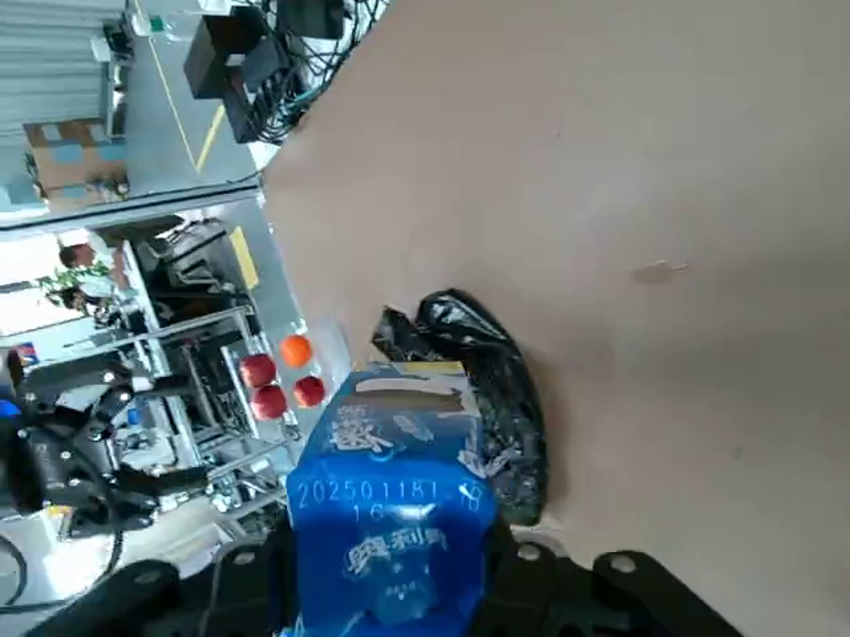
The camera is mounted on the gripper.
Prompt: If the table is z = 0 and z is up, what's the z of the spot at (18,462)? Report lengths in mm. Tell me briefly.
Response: Relative to the table, the height of the spot at (18,462) is 566 millimeters.

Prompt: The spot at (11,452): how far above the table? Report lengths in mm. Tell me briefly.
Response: Relative to the table, the height of the spot at (11,452) is 568 millimeters.

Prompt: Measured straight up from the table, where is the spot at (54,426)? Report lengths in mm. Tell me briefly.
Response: Measured up from the table, the spot at (54,426) is at 539 millimeters.

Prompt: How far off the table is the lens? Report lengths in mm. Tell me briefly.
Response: The lens's height over the table is 516 millimeters.

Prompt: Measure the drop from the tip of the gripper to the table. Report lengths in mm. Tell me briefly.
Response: The fingertips are 451 millimeters off the table.

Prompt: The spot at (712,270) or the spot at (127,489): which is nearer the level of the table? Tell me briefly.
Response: Of the spot at (712,270) and the spot at (127,489), the spot at (712,270) is lower.

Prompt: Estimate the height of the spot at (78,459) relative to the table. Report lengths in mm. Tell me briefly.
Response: The spot at (78,459) is 533 millimeters above the table.

